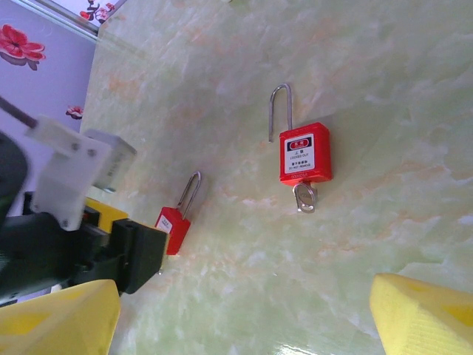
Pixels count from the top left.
In the left-right direction, the padlock at (304,146) is displaced from the claw by 5.2 cm right.
